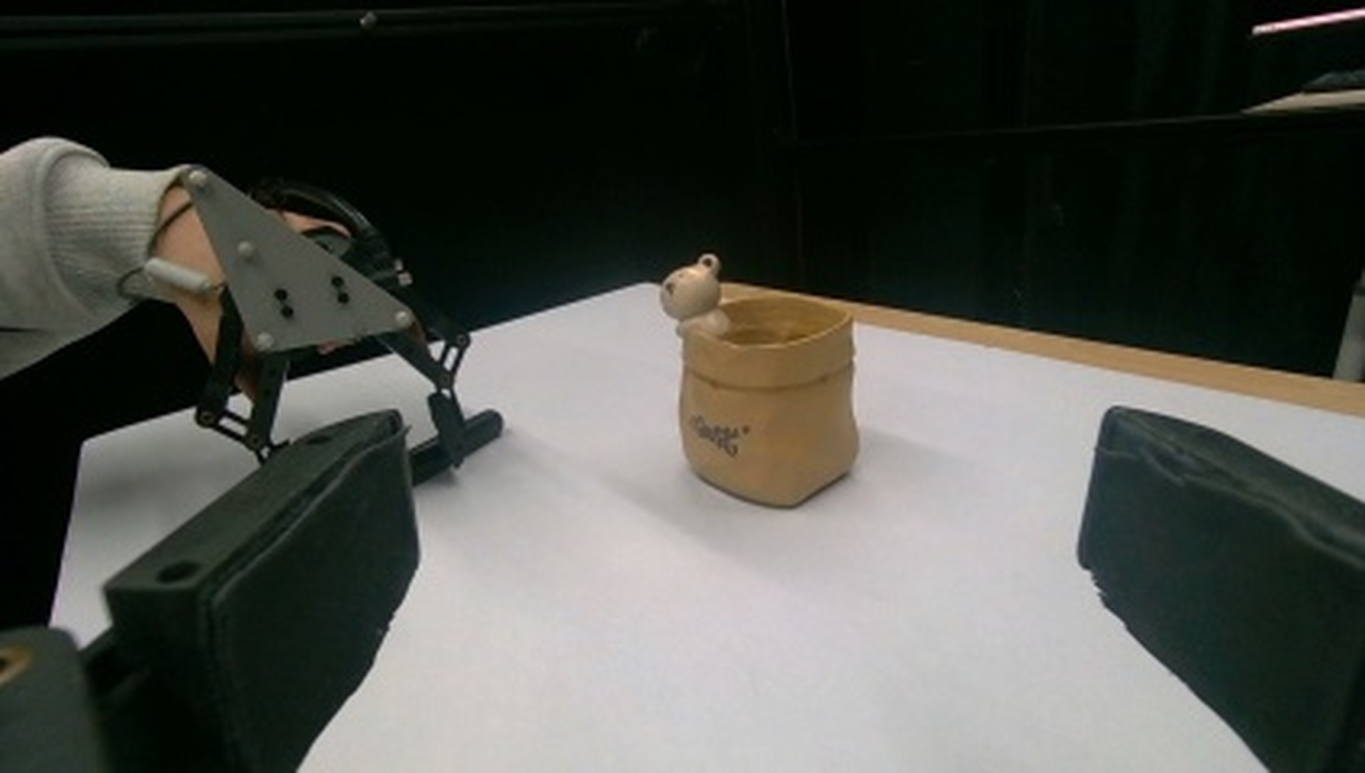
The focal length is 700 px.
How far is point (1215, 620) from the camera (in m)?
0.07
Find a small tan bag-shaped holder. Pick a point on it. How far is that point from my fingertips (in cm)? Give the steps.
Where the fingertips would meet: at (736, 427), depth ≈ 11.2 cm
Small tan bag-shaped holder: at (764, 400), depth ≈ 29.2 cm
Forward = object depth - fingertip depth = 29.2 - 11.2 = 18.0 cm
Right of the fingertips ≈ 2.6 cm
Down from the fingertips ≈ 0.0 cm
Straight-line distance = √(forward² + right² + down²) = √(18.0² + 2.6² + 0.0²) = 18.2 cm
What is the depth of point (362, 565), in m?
0.08
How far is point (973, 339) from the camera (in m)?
0.52
